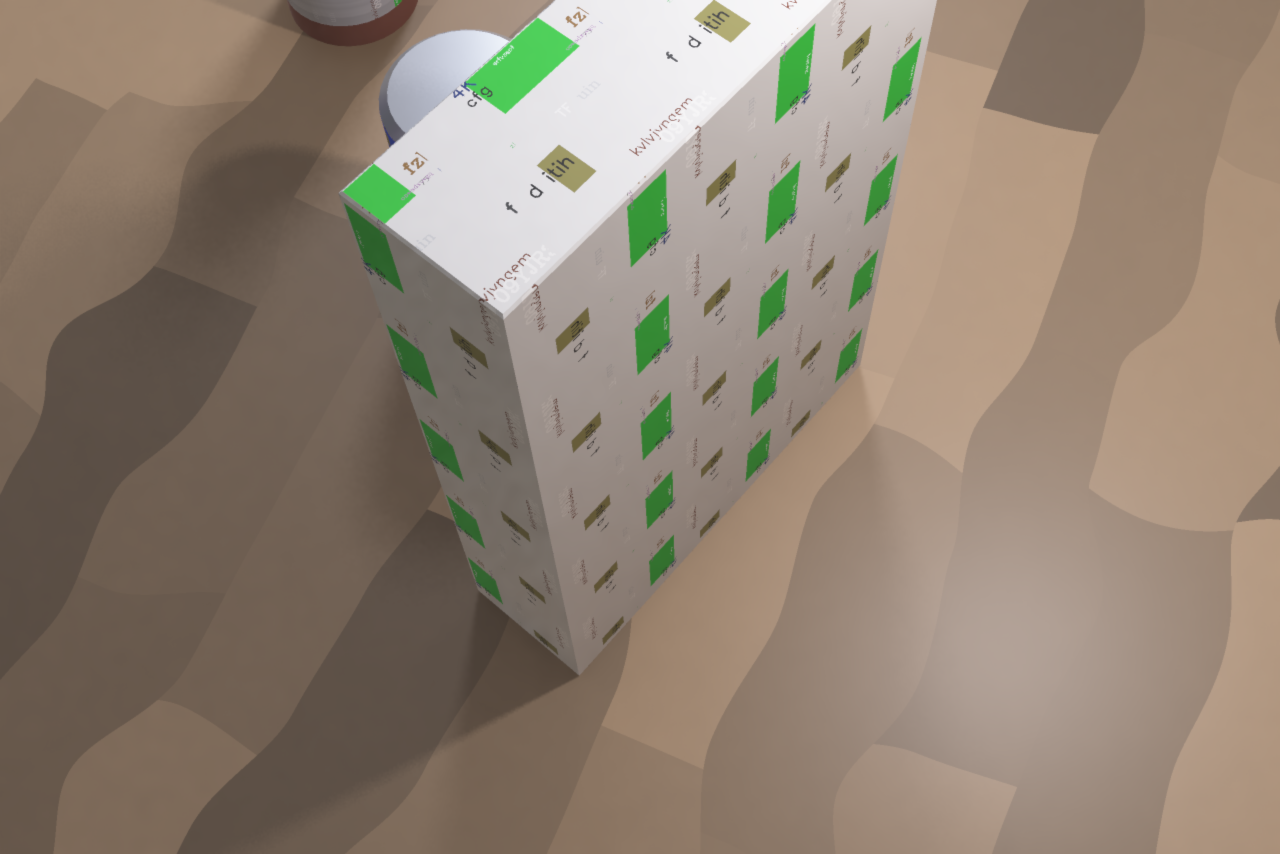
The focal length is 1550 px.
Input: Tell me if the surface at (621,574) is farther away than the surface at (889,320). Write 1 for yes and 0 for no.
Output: 0
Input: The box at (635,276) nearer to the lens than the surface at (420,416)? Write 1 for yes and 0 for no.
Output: 1
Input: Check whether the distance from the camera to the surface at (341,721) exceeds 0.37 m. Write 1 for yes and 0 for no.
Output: 1
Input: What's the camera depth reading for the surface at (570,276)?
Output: About 0.380 m.
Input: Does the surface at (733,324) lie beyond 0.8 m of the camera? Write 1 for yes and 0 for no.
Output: 0
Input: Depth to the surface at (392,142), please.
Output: About 0.598 m.
